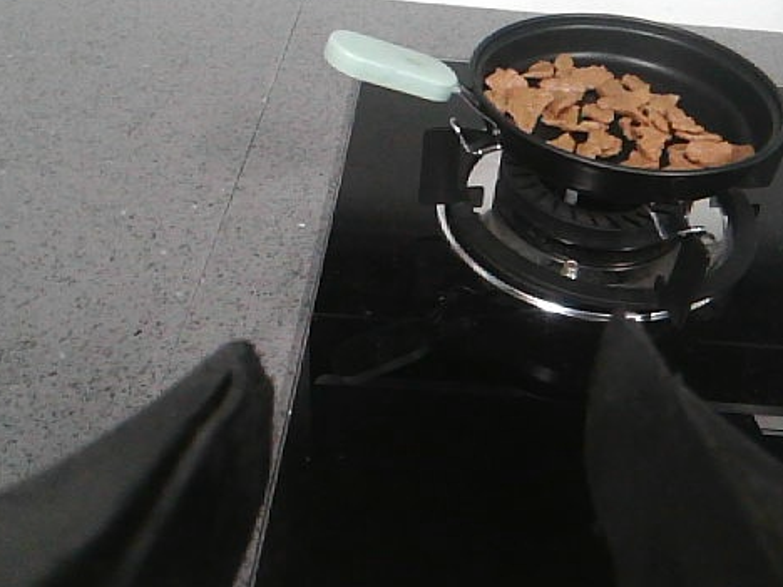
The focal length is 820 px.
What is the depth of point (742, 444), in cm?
9.0
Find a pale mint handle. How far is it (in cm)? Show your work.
Position in the image: (377, 62)
Endpoints: (327, 47), (457, 86)
Size in the image = √((457 − 327)² + (86 − 47)²) = 136 px
True size ≈ 6.3 cm
Distance = focal length × true size ÷ size in the image = 820 × 6.3 ÷ 136 = 38.0 cm
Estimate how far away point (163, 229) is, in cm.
45.1
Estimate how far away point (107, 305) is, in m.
0.406
